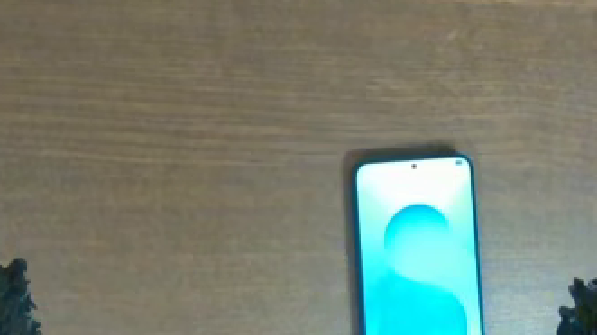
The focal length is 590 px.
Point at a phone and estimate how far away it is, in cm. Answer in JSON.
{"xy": [413, 202], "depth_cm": 35.2}
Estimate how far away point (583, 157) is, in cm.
38.6
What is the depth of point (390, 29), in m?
0.37
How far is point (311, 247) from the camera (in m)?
0.35
